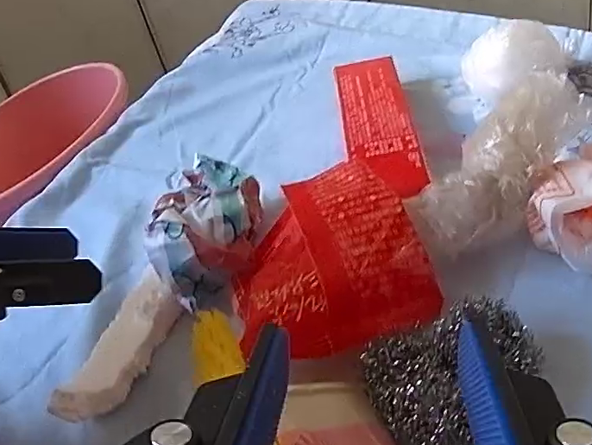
Q: Hey, how wide's the colourful wrapper near (199, 233) in mm?
A: The true width of the colourful wrapper near (199, 233) is 66 mm.
Q: Say the depth of the colourful wrapper near (199, 233). Measure in mm.
A: From the look of it, the colourful wrapper near (199, 233) is 238 mm from the camera.
Q: Determine the distance from the white tissue ball near (511, 50) to the colourful wrapper near (199, 233). Measure in mm.
A: In the real scene, the white tissue ball near (511, 50) and the colourful wrapper near (199, 233) are separated by 203 mm, point to point.
